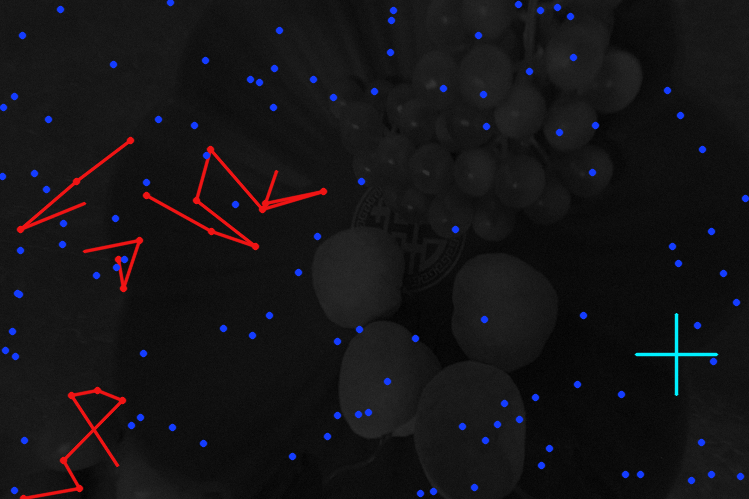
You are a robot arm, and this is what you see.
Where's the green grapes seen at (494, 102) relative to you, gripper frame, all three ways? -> 2.0 centimeters right, 7.1 centimeters up, 7.6 centimeters forward.
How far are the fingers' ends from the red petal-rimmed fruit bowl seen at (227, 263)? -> 14.6 centimeters.
